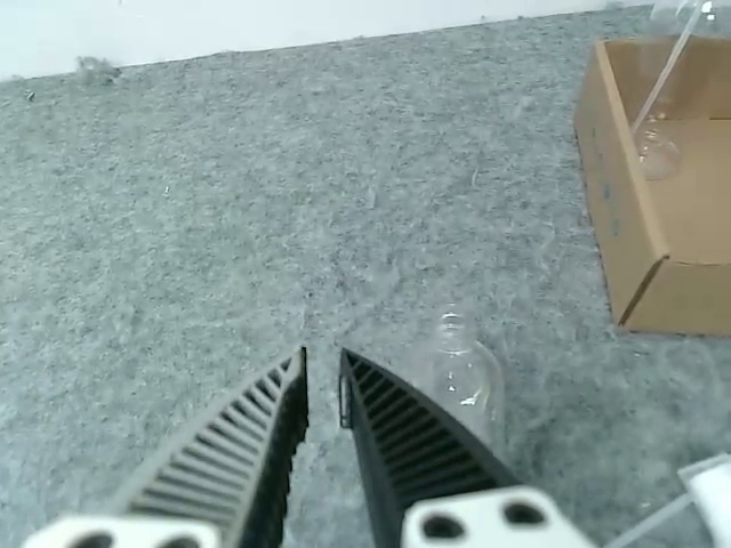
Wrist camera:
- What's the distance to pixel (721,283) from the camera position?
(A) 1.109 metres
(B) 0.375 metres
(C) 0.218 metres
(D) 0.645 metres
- (C)
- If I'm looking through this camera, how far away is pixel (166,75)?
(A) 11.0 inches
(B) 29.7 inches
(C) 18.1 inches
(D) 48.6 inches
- (C)
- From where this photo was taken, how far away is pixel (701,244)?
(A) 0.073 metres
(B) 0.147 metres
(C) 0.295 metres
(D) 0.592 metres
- (C)
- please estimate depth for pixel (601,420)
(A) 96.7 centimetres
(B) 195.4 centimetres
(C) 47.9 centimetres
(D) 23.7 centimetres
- (D)
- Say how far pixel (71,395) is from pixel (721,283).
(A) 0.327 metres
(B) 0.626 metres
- (A)
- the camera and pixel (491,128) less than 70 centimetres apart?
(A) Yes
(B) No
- (A)
